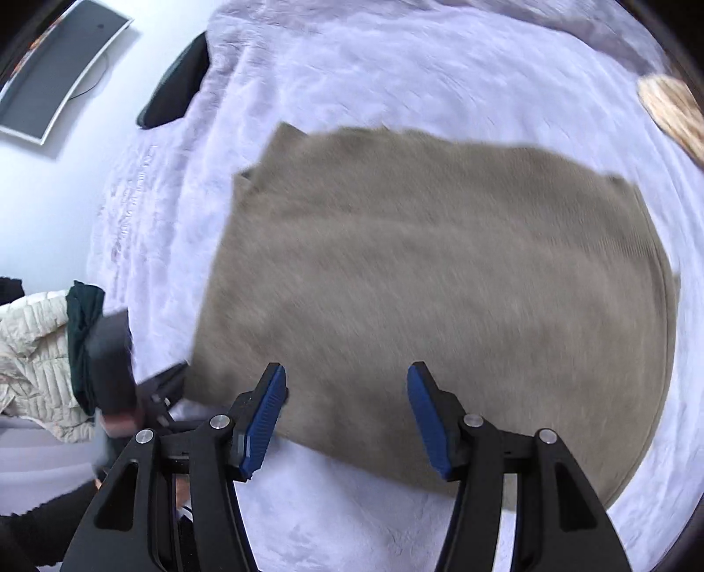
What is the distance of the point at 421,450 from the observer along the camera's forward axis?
16.3cm

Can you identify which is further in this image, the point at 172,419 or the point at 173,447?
the point at 172,419

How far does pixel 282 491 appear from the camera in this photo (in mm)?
201

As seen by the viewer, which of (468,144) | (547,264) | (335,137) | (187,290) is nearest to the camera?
(547,264)

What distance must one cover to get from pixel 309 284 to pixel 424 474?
0.17 metres

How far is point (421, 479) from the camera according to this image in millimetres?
159

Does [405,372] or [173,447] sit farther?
[405,372]

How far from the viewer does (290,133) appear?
0.21 metres

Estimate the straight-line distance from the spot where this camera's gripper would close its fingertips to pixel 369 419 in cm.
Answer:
7.0

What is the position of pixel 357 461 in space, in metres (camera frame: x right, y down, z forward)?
(0.007, 0.123, 0.177)

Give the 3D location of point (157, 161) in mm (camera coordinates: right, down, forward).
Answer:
(-329, -237, 334)

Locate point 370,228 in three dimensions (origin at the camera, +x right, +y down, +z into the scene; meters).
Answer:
(0.017, -0.052, 0.193)

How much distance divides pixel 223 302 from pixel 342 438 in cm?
15.4

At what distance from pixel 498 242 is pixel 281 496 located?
28.5 cm

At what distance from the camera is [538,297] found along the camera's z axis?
0.15 m

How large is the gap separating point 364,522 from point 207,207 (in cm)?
35.4

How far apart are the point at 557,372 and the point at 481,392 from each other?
2.29 inches

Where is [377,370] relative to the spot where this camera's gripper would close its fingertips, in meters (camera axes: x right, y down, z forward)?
(0.019, 0.012, 0.050)

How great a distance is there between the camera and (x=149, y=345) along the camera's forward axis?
0.29m

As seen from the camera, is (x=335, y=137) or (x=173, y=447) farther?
(x=335, y=137)

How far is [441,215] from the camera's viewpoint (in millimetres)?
177

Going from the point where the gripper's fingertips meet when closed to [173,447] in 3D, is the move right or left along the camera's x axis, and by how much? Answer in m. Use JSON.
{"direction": "left", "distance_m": 0.057}

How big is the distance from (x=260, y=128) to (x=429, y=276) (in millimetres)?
244

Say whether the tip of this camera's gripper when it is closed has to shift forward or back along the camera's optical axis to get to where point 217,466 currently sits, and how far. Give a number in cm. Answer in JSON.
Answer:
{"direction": "back", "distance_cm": 7.4}

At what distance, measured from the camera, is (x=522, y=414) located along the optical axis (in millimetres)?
141

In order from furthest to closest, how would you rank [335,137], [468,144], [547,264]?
[335,137] → [468,144] → [547,264]

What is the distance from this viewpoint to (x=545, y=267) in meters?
0.15
